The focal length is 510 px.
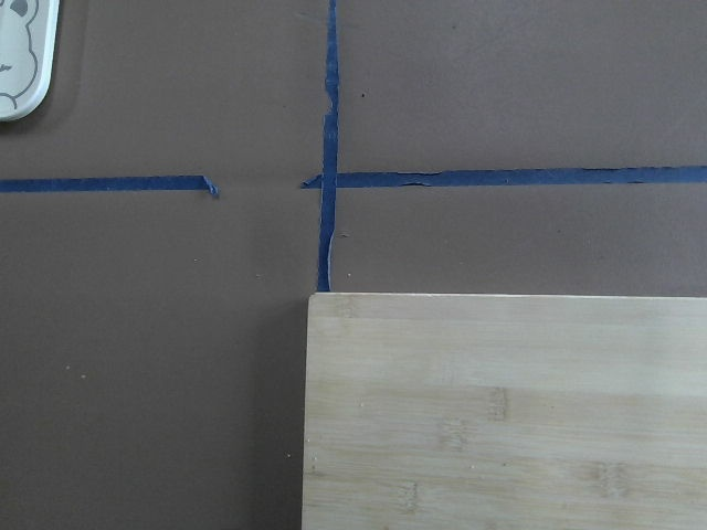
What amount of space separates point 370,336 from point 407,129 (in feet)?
0.46

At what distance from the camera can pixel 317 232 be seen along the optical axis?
0.34m

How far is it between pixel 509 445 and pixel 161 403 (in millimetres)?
228

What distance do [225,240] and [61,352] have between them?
146 millimetres

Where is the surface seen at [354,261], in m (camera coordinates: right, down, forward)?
(-0.001, -0.001, 0.338)

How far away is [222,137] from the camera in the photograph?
14.31 inches

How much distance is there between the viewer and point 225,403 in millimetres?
342

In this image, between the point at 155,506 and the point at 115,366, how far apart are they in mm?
98

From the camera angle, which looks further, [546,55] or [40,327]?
[40,327]

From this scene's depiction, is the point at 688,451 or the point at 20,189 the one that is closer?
the point at 688,451

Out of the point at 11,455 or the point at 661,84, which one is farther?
the point at 11,455

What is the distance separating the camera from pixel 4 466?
36.3 cm

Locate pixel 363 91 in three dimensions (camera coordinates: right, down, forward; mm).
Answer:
(6, -118, 350)

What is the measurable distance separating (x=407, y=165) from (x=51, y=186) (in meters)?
0.27

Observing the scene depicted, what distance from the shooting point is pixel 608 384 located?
0.957 feet

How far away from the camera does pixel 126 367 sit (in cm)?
35.7

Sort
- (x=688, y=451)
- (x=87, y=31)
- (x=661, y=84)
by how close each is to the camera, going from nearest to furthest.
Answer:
(x=688, y=451) → (x=661, y=84) → (x=87, y=31)

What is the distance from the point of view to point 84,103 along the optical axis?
385mm

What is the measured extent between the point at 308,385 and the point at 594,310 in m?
0.18

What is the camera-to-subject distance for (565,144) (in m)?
0.32

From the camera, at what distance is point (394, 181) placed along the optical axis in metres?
0.34

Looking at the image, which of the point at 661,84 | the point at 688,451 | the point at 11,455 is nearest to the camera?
the point at 688,451

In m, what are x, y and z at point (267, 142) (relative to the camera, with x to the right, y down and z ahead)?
(-0.061, -0.084, 0.357)
